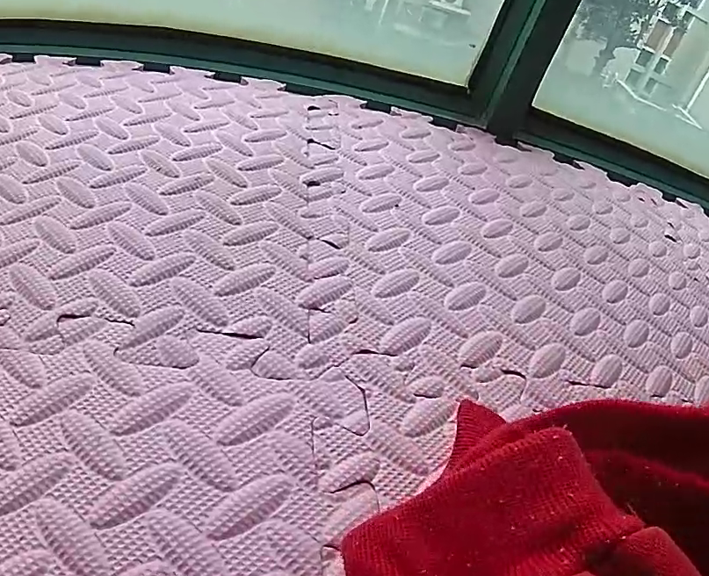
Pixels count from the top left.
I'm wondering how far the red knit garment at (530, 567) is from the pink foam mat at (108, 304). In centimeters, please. about 20.1 cm
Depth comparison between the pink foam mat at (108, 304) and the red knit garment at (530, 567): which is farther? the pink foam mat
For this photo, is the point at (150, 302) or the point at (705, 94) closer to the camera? the point at (150, 302)
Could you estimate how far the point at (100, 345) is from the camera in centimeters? about 24.5 cm
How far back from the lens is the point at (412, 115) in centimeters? about 50.8 cm
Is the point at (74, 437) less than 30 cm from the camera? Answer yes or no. yes
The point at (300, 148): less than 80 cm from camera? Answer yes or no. yes
